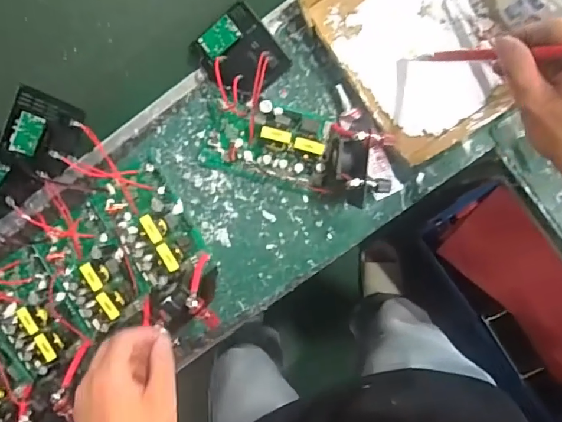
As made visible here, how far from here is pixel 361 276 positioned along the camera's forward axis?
1.298m

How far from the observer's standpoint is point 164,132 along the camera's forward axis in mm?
581

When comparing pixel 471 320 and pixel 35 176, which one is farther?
pixel 471 320

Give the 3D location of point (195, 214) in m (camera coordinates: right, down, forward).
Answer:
(-0.106, 0.004, 0.577)

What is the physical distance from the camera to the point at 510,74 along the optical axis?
0.372 metres

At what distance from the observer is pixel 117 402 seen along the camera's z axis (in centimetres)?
34.6

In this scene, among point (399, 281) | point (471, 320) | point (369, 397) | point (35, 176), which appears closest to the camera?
point (369, 397)

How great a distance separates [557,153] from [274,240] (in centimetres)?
31.9

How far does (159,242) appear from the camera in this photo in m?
0.545

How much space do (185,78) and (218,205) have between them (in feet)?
0.533

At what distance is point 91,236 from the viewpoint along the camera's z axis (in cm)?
58.4

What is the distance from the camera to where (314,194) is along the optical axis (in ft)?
1.882

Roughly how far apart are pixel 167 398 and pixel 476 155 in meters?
0.439

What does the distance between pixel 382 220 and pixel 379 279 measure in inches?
28.31

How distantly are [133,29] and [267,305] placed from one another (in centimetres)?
38.0

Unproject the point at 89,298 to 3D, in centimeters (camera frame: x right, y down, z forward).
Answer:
(-23.4, 10.7, 56.4)

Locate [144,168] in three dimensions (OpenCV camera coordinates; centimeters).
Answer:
(-16.8, -5.3, 57.3)

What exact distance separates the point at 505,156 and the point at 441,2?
19.6 cm

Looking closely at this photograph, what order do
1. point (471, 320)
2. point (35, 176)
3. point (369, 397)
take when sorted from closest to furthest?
1. point (369, 397)
2. point (35, 176)
3. point (471, 320)

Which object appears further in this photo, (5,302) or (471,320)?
(471,320)

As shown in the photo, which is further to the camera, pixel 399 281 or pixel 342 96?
pixel 399 281

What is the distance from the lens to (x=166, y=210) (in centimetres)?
56.9

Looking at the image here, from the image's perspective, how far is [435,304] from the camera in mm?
1089
